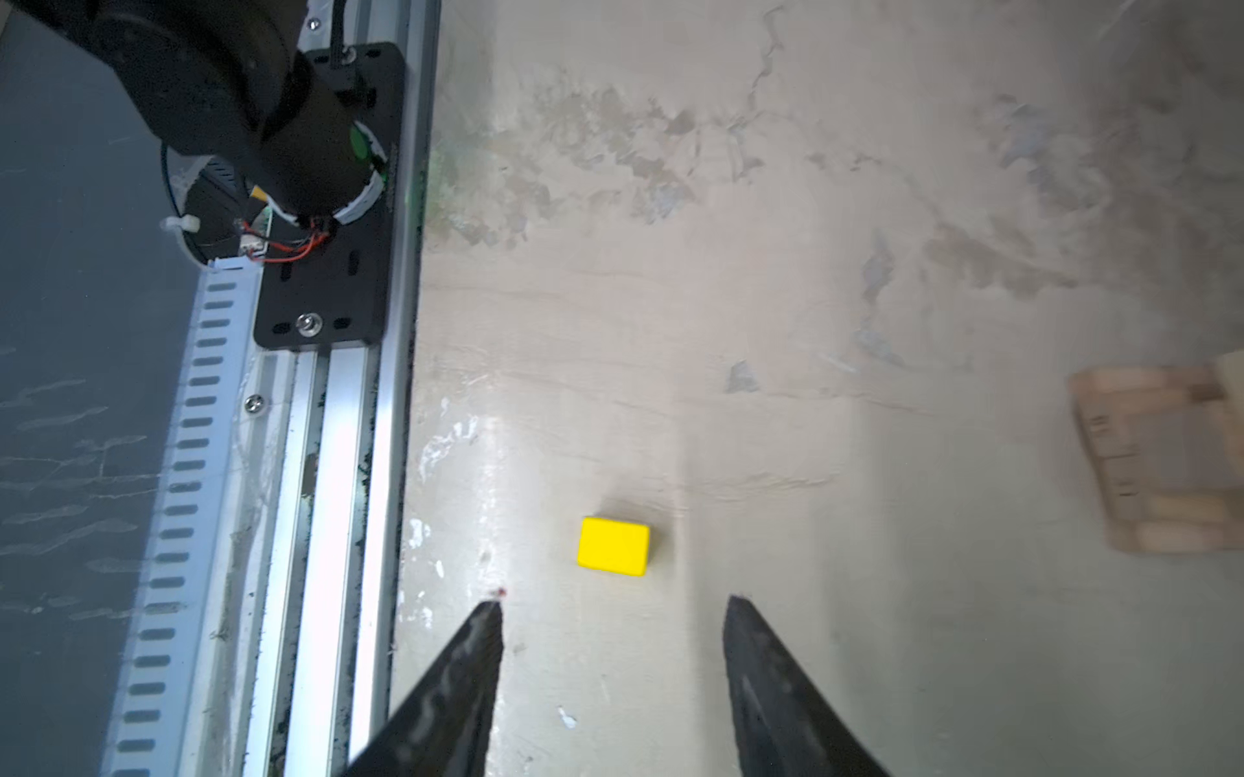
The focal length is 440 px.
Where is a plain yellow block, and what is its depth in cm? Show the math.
Pixel: (613, 545)
Endpoints: (579, 540), (650, 552)
Size in pixels = sqrt((650 - 579)^2 + (552 - 540)^2) = 72 px
Actual size ≈ 3.0 cm
Distance from the camera = focal length * actual size / size in pixels = 440 * 3.0 / 72 = 18.3 cm
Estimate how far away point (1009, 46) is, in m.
0.266
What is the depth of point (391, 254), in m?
0.263
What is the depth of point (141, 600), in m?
0.218
